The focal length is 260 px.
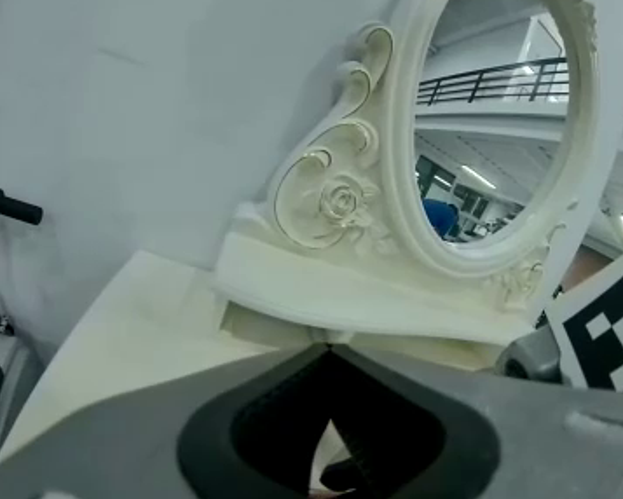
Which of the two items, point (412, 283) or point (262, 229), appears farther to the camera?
point (412, 283)

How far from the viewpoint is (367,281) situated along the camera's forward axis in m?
0.396

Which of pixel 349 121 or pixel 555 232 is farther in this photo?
pixel 555 232

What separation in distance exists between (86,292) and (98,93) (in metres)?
0.307

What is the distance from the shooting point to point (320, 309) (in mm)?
271

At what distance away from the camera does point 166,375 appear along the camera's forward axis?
0.719ft

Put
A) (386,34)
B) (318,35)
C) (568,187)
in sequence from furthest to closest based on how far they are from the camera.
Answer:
(568,187)
(318,35)
(386,34)

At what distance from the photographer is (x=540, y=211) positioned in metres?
0.459

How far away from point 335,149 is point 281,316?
0.697ft

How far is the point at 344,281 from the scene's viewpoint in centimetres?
36.4

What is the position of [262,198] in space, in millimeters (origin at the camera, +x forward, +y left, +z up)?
(363, 69, 72)

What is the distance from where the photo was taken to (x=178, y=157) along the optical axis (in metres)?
0.321

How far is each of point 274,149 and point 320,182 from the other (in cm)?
8.0

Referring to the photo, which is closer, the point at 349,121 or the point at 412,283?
the point at 349,121

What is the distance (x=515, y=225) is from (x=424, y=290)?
266 mm

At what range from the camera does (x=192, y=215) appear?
1.170 feet

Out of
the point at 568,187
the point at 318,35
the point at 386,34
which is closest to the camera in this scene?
the point at 386,34

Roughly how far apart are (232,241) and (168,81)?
227 mm

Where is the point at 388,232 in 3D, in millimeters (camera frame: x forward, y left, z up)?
(389, -116, 24)

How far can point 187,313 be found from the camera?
0.984ft

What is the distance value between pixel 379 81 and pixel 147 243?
1.292 ft

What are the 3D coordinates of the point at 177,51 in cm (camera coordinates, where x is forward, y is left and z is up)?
(26.1, 17.6, 24.7)

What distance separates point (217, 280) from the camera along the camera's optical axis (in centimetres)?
24.3
